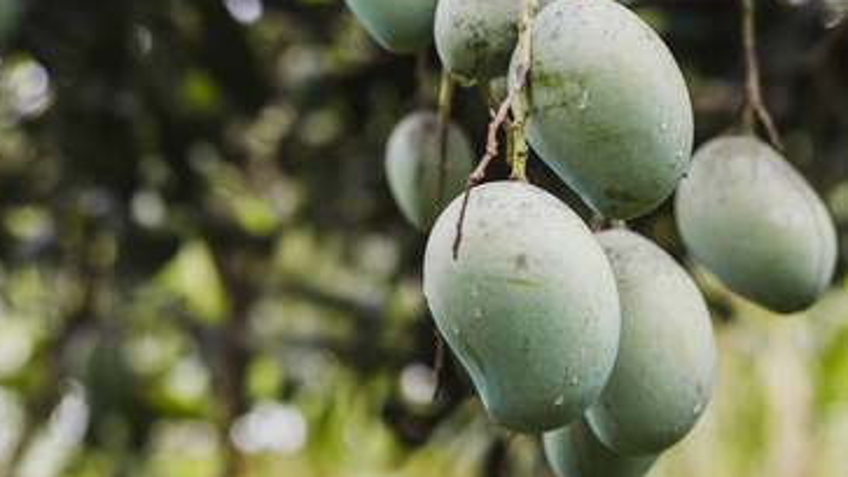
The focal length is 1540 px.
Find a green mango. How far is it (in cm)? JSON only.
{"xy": [524, 305], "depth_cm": 59.2}
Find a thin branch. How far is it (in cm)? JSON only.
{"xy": [487, 155], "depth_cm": 57.2}
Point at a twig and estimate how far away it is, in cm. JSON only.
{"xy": [753, 64], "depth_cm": 77.9}
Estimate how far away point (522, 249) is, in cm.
58.7
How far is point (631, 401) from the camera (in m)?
0.647
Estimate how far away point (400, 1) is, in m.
0.711
